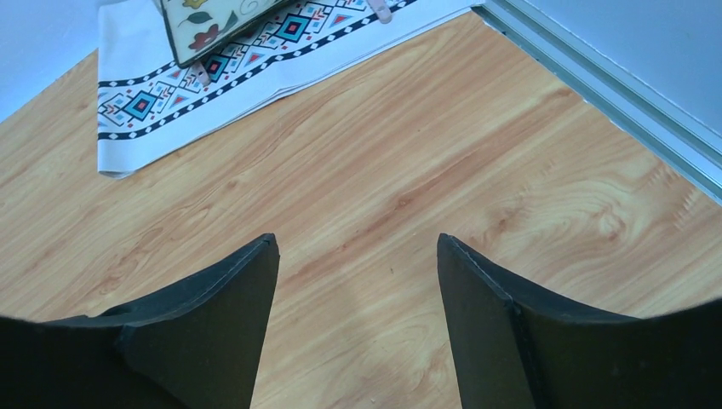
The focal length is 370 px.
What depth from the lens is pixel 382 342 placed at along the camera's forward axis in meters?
0.243

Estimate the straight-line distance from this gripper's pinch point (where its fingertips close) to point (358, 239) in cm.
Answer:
12.5

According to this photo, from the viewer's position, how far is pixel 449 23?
317 mm

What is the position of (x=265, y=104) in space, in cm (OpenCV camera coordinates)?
(-8.8, -9.4, 35.0)

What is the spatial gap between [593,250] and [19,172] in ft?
1.999

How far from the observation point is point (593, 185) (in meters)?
0.235

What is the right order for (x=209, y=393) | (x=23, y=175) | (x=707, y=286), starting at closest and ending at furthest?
(x=209, y=393) < (x=707, y=286) < (x=23, y=175)

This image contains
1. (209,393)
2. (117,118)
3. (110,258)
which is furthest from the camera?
(117,118)

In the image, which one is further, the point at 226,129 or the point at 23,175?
the point at 23,175

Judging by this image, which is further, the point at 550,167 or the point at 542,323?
the point at 550,167

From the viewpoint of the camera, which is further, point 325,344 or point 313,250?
point 313,250

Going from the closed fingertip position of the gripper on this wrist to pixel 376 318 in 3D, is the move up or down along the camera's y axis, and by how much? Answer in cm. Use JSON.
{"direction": "down", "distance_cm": 6.1}

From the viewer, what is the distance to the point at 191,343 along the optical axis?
74 mm

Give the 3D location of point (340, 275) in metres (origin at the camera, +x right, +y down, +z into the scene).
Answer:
(-0.012, 0.054, 0.268)

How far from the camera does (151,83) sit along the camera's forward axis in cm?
41.6

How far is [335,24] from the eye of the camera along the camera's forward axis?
1.174 ft

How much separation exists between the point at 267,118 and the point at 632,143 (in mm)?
289

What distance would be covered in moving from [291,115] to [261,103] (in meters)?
0.036

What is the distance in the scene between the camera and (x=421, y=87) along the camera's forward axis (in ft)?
0.993

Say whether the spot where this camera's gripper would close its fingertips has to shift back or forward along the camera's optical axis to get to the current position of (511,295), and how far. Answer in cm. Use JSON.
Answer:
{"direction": "back", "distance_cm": 6.6}

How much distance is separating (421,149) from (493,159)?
0.177 feet

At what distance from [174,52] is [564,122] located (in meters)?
0.379

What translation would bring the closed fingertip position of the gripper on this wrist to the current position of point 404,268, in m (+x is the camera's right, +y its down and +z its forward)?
(0.039, 0.028, 0.106)

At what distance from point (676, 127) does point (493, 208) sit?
12.7 cm

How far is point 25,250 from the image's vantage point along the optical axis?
392mm

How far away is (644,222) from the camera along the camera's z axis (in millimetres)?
218

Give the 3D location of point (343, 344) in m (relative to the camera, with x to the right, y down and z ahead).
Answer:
(-0.009, 0.098, 0.250)
